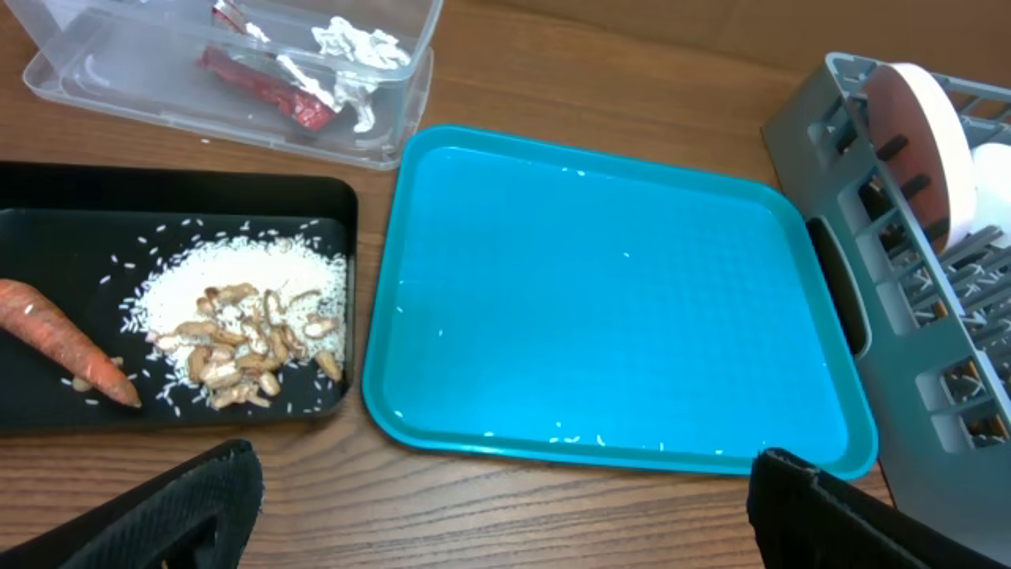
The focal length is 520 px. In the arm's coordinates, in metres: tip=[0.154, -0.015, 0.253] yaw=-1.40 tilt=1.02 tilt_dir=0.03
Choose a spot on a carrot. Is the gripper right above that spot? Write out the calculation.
Carrot: at (33, 318)
Spot straight below the gripper: (405, 557)
Gap right in the picture ≈ -0.237 m
Gap up in the picture ≈ 0.120 m
Picture right, in the arm's axes = (cos(yaw), sin(yaw)) = (cos(-1.40), sin(-1.40)) = (0.170, -0.985)
Picture up, in the arm's axes = (-sin(yaw), cos(yaw)) = (0.985, 0.170)
Move = gap right × picture right + gap up × picture up = -0.237 × (0.170, -0.985) + 0.120 × (0.985, 0.170) = (0.078, 0.254) m
Goal = tip + move = (0.154, -0.015) + (0.078, 0.254) = (0.232, 0.239) m
Length of the move = √(0.078² + 0.254²) = 0.266 m
Lined up (within 0.02 m)? 0.266 ≥ 0.02, so no
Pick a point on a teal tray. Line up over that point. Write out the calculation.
Teal tray: at (605, 332)
Spot straight below the gripper: (405, 557)
Gap right in the picture ≈ 0.146 m
Gap up in the picture ≈ 0.171 m
Picture right, in the arm's axes = (cos(yaw), sin(yaw)) = (cos(-1.40), sin(-1.40)) = (0.170, -0.985)
Picture up, in the arm's axes = (-sin(yaw), cos(yaw)) = (0.985, 0.170)
Move = gap right × picture right + gap up × picture up = 0.146 × (0.170, -0.985) + 0.171 × (0.985, 0.170) = (0.193, -0.115) m
Goal = tip + move = (0.154, -0.015) + (0.193, -0.115) = (0.347, -0.130) m
Length of the move = √(0.193² + (-0.115)²) = 0.225 m
Lined up before moving (within 0.02 m)? 0.225 ≥ 0.02, so no
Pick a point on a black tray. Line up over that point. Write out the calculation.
Black tray: at (79, 211)
Spot straight below the gripper: (405, 557)
Gap right in the picture ≈ -0.265 m
Gap up in the picture ≈ 0.221 m
Picture right, in the arm's axes = (cos(yaw), sin(yaw)) = (cos(-1.40), sin(-1.40)) = (0.170, -0.985)
Picture up, in the arm's axes = (-sin(yaw), cos(yaw)) = (0.985, 0.170)
Move = gap right × picture right + gap up × picture up = -0.265 × (0.170, -0.985) + 0.221 × (0.985, 0.170) = (0.173, 0.299) m
Goal = tip + move = (0.154, -0.015) + (0.173, 0.299) = (0.327, 0.284) m
Length of the move = √(0.173² + 0.299²) = 0.345 m
Lined up before moving (within 0.02 m)? 0.345 ≥ 0.02, so no
